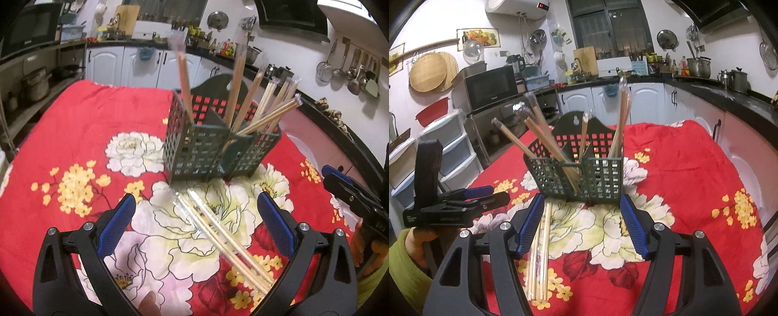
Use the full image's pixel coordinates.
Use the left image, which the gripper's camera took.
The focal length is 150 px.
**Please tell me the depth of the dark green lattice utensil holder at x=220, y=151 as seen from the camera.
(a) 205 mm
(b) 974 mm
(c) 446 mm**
a

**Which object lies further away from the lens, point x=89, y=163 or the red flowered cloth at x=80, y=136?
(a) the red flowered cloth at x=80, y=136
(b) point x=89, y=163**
a

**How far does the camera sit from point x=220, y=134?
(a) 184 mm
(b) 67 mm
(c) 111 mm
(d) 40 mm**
a

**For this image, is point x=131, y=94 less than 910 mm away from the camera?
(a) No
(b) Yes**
b

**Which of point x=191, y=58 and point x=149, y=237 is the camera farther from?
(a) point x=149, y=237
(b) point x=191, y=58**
b

